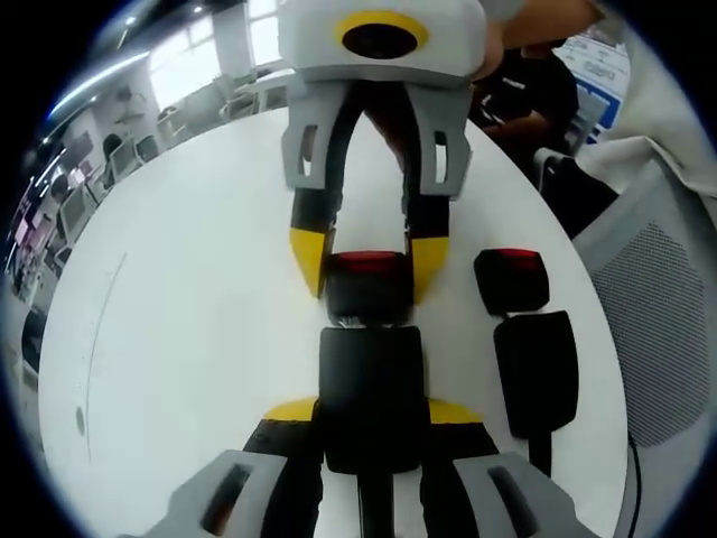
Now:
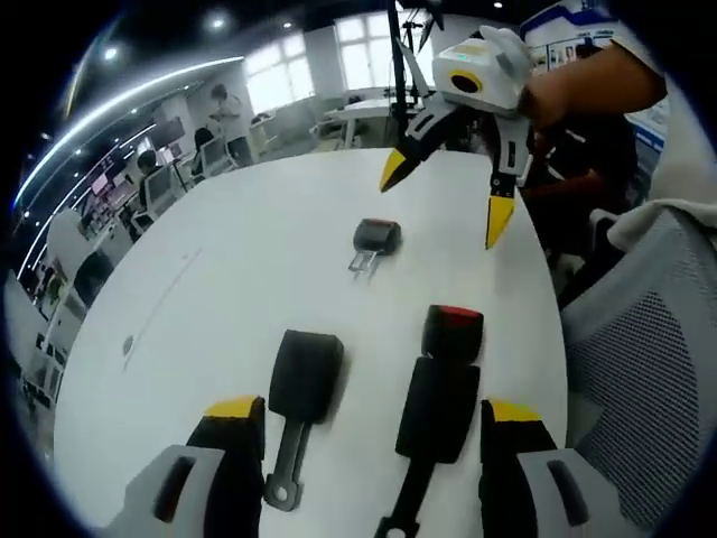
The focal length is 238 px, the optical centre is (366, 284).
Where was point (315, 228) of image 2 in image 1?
[271, 192]
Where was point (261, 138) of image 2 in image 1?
[168, 132]
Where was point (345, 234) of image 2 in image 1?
hidden
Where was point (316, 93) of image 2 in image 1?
[223, 74]
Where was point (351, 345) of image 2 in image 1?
hidden
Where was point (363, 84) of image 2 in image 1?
[271, 58]
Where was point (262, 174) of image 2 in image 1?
[182, 155]
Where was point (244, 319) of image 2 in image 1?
[215, 346]
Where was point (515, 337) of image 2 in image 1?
[551, 278]
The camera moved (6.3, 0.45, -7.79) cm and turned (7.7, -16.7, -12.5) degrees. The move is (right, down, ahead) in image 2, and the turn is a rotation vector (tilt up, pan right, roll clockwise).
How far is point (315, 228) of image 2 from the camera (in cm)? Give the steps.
Match in image 1: (271, 192)
Lens distortion: too large to triangulate
Estimated depth ≈ 33.0 cm
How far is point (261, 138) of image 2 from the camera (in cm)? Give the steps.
Match in image 1: (168, 132)
Lens distortion: too large to triangulate
Estimated depth ≈ 221.3 cm
